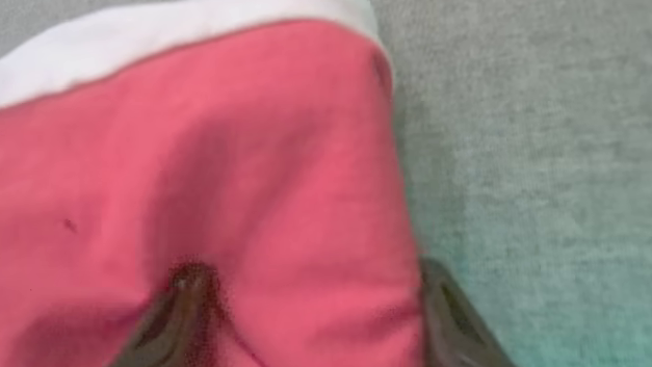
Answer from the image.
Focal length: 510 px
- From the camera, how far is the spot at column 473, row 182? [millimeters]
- 97 mm
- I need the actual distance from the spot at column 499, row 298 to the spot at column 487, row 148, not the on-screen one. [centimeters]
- 3 cm
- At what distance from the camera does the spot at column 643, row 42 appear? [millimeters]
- 98 mm
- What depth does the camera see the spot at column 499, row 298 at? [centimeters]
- 9 cm
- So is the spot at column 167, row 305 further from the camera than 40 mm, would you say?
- Yes
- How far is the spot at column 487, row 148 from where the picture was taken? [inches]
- 4 in
